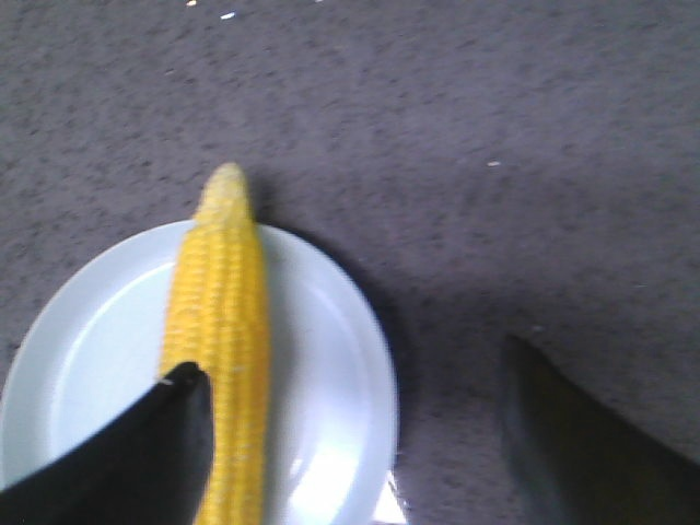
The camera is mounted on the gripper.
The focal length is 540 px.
Q1. Straight-line distance, gripper fingertips to the plate at (85, 361)? Answer in inches. Digits only.
A1. 7.9

Q2. Estimate the camera's range to the corn at (217, 328). Answer in inches. Digits only.
A2. 8.5

Q3. lateral offset of the corn at (217, 328) from the gripper fingers? Answer in inches. Digits only. Count right as positive.
A3. -2.2

